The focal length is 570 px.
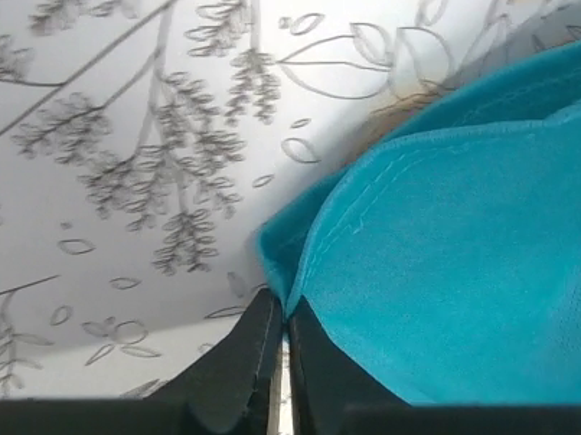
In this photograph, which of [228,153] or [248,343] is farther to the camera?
[228,153]

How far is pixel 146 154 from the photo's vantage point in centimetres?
12.3

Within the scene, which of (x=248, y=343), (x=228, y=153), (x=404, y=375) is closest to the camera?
(x=248, y=343)

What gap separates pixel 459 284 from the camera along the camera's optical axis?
0.16 metres

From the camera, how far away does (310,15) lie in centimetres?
11.8

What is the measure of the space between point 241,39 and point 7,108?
0.159 feet

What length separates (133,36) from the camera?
0.11 meters

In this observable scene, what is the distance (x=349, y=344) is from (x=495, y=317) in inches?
1.76

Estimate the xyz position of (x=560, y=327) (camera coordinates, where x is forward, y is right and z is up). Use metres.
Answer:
(0.172, 0.083, -0.034)

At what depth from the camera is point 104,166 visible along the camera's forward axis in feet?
0.40

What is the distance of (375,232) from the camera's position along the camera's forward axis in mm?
144

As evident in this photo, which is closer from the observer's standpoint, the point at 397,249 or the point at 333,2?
the point at 333,2

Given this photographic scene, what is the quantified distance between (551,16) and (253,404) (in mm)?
112

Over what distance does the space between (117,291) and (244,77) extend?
0.200 feet

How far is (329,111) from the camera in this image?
12.9 centimetres

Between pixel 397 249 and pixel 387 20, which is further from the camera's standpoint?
pixel 397 249

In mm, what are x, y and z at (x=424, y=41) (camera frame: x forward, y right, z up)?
(127, 30, 39)

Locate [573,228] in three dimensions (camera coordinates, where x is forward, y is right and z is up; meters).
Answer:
(0.156, 0.078, -0.003)

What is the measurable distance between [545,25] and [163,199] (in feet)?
0.32

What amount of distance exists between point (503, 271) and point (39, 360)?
12.7cm

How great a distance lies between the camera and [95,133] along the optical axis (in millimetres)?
118

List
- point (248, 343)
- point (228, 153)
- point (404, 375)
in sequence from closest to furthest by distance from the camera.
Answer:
point (248, 343) < point (228, 153) < point (404, 375)

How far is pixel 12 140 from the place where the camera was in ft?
0.38
